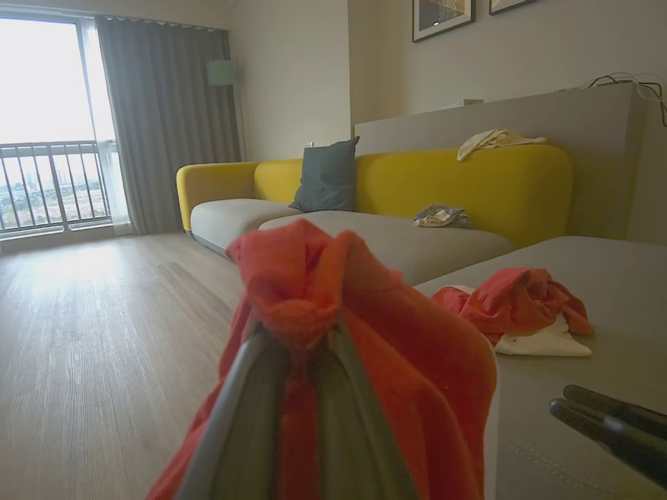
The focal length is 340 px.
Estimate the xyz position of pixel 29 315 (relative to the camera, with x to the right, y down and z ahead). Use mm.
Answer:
(-1430, 313, 1463)

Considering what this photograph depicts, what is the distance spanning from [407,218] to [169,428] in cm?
120.5

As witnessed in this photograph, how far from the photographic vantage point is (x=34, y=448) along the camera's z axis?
0.760 m

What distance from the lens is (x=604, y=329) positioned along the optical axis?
0.559 m

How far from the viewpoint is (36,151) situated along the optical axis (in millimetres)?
2593

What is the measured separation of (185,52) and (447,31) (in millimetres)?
2358

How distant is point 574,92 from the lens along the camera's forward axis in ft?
4.105

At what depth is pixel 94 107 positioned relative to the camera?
2.778m

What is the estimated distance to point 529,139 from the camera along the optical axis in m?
1.349

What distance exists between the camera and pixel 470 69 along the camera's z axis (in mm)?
1831

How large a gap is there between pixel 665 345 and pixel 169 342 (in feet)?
4.384

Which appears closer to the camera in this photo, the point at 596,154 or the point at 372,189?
the point at 596,154

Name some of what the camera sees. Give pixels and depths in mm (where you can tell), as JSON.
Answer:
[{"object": "yellow sofa", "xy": [421, 181], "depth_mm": 1500}, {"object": "fabric", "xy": [351, 326]}]

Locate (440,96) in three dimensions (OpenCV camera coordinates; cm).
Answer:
(62.0, -89.8, 199.1)

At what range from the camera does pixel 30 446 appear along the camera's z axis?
30.20 inches

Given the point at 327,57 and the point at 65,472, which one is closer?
the point at 65,472

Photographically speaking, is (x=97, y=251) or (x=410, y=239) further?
(x=97, y=251)

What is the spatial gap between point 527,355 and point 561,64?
1606mm
